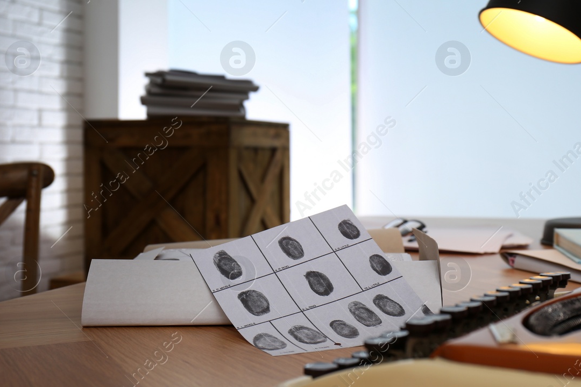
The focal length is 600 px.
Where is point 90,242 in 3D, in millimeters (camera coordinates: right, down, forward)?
(-727, 178, 2298)

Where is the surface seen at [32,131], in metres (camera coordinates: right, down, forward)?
(-1.11, -0.27, 2.71)

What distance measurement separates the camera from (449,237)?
1.17 meters

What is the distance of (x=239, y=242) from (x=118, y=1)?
2565mm

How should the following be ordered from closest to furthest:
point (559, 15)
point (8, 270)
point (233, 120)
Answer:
point (559, 15)
point (233, 120)
point (8, 270)

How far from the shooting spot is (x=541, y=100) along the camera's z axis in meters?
2.86

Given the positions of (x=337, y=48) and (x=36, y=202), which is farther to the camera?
(x=337, y=48)

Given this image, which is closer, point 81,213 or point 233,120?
point 233,120

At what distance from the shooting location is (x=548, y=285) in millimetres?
502

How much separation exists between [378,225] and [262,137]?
957mm

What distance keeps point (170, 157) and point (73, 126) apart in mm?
1001

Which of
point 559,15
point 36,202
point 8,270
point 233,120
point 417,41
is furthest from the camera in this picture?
point 417,41

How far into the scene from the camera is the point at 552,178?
2.84 m

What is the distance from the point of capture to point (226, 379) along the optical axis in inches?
17.0

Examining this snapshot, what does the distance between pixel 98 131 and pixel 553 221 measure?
5.36 feet

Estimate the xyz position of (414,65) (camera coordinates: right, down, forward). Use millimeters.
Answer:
(663, -683, 3155)

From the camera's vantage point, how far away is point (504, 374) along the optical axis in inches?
11.2

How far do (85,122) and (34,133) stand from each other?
24.3 inches

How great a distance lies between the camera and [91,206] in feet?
7.30

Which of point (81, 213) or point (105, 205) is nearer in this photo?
point (105, 205)

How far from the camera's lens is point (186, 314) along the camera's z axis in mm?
564

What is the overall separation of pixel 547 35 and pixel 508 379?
112 centimetres

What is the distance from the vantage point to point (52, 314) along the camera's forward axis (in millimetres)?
644
